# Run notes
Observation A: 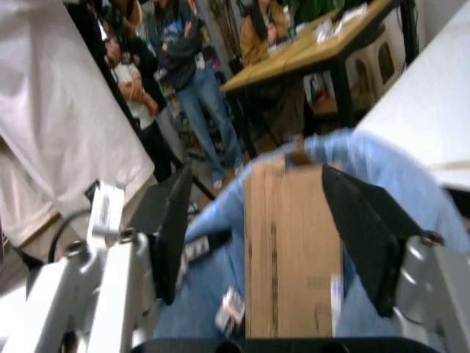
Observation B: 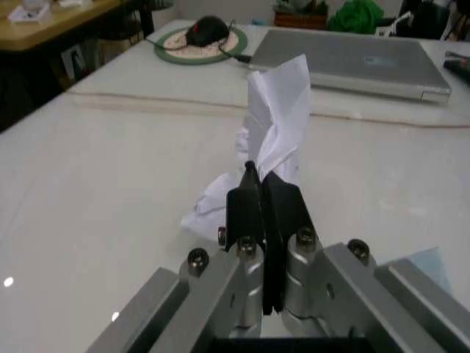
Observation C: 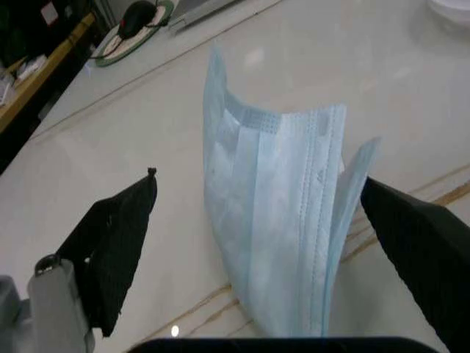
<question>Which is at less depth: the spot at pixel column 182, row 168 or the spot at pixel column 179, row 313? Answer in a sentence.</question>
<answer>Comparing the spot at pixel column 182, row 168 and the spot at pixel column 179, row 313, the smaller distance from the camera belongs to the spot at pixel column 179, row 313.</answer>
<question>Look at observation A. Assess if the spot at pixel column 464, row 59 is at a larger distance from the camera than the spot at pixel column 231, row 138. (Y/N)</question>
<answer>N</answer>
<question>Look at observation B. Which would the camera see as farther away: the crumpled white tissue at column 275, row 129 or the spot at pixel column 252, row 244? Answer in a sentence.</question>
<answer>Of the crumpled white tissue at column 275, row 129 and the spot at pixel column 252, row 244, the one with the larger depth is the crumpled white tissue at column 275, row 129.</answer>
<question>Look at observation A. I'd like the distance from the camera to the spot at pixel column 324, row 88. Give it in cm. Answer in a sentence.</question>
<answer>As far as I can tell, the spot at pixel column 324, row 88 is 262 centimeters from the camera.</answer>
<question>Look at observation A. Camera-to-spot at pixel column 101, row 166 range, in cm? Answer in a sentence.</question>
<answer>The range from the camera to the spot at pixel column 101, row 166 is 70 centimeters.</answer>
